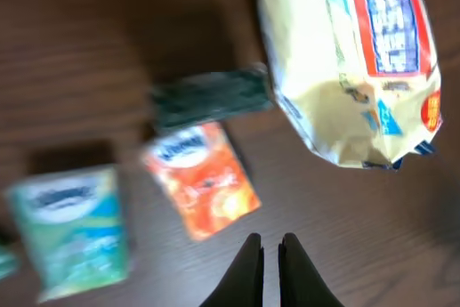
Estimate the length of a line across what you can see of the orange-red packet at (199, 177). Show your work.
True span ≈ 5.0 cm
Edge pixels: (168, 196), (235, 157)
Span in pixels = sqrt((235 - 168)^2 + (196 - 157)^2) = 78 px
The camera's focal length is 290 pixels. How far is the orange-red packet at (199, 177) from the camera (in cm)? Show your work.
Distance from the camera = focal length * true span / span in pixels = 290 * 5.0 / 78 = 18.6 cm
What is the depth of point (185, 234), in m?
0.219
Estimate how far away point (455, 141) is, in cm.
28.9
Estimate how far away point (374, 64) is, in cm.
20.4
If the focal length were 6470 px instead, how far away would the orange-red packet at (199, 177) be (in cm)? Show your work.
Distance from the camera = focal length * true span / span in pixels = 6470 * 5.0 / 78 = 414.7 cm
